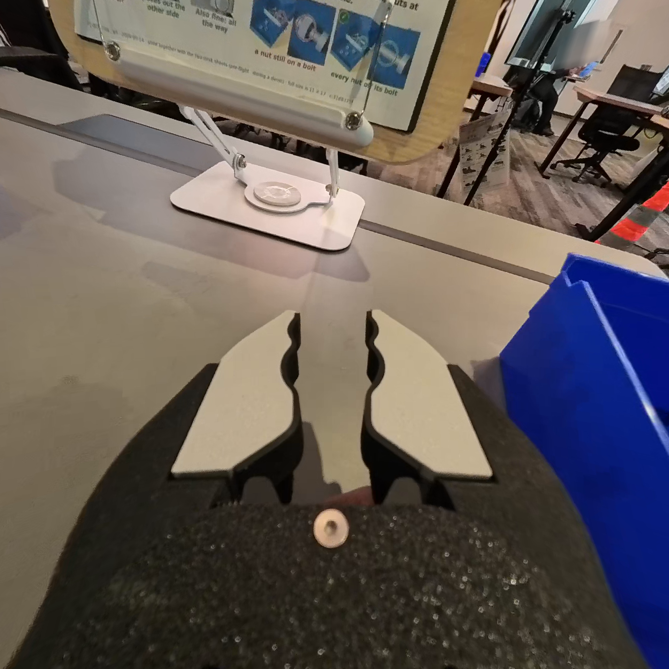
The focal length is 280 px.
Query: Work out how far point (589, 97) is from the camera's viewpoint. I need it in cm.
Result: Its depth is about 283.7 centimetres.
Query: What's the camera depth reading for point (272, 554)? I need it in cm.
Result: 4.6 centimetres or so.
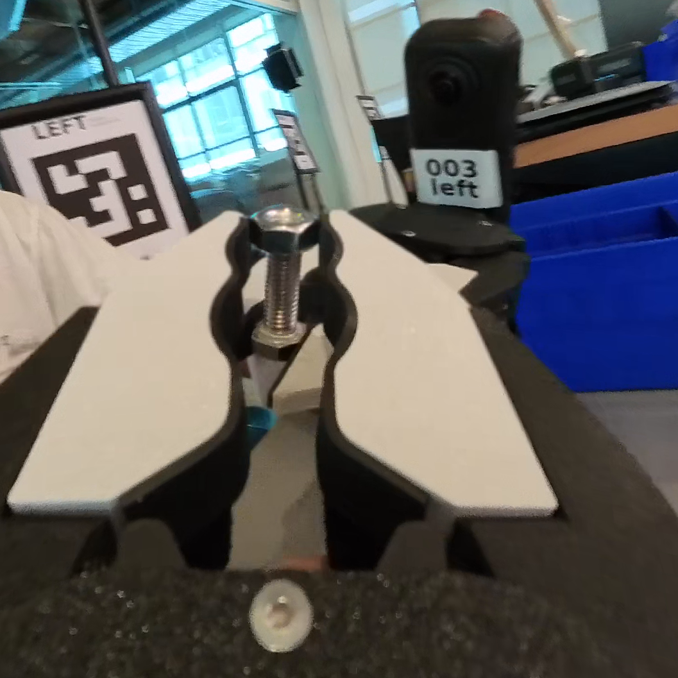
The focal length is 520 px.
Query: Work out how far point (621, 324) is from the camera's viewpoint. I need it in cm.
Result: Its depth is about 34.7 centimetres.
Query: What's the camera depth reading for point (20, 247)? I need it in cm.
Result: 45.6 centimetres or so.
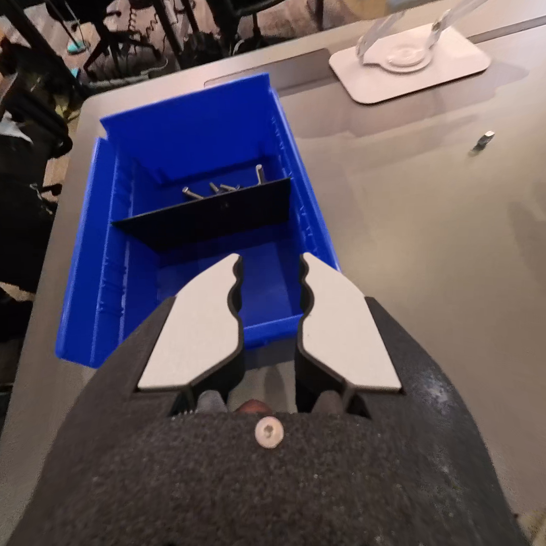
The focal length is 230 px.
Query: Work out how far point (460, 151) is from the camera's viewpoint. I need it in cm.
Result: Its depth is about 31.3 centimetres.
Query: What's the camera depth reading for point (485, 52)? I need it in cm.
Result: 38.7 centimetres or so.
